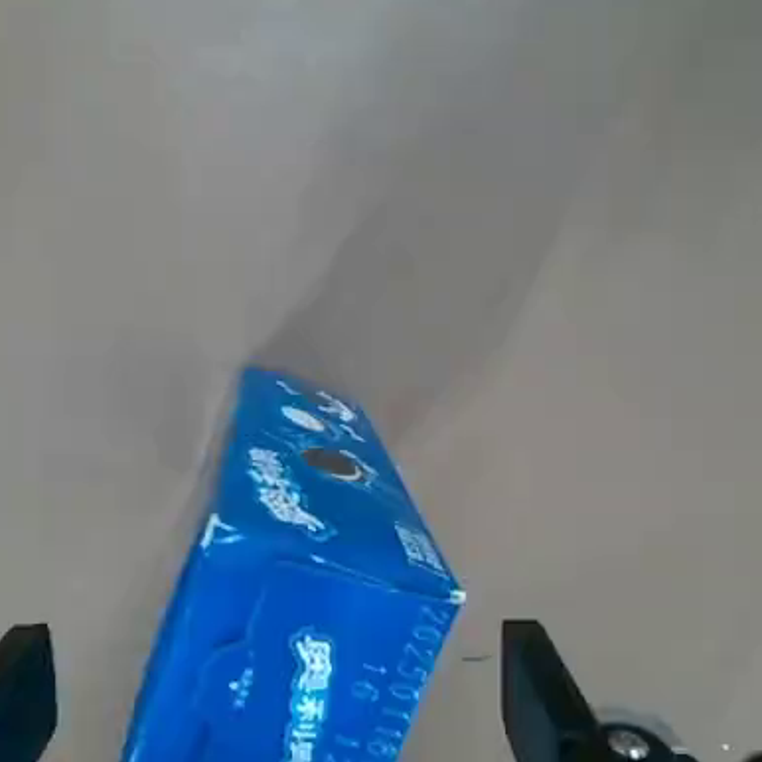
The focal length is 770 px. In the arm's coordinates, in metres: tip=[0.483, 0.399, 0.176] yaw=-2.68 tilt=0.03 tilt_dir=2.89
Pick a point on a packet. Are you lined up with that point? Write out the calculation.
Packet: at (304, 609)
Going straight down, the gripper lands at: (284, 626)
Gap right in the picture ≈ 0.004 m
Gap up in the picture ≈ 0.008 m
Picture right, in the arm's axes = (cos(yaw), sin(yaw)) = (cos(-2.68), sin(-2.68)) = (-0.895, -0.445)
Picture up, in the arm's axes = (-sin(yaw), cos(yaw)) = (0.445, -0.895)
Move = gap right × picture right + gap up × picture up = 0.004 × (-0.895, -0.445) + 0.008 × (0.445, -0.895) = (0.000, -0.009) m
Target = tip + move = (0.483, 0.399) + (0.000, -0.009) = (0.483, 0.390) m
Length of the move = √(0.000² + (-0.009)²) = 0.009 m
Lined up (within 0.02 m)? 0.009 < 0.02, so yes
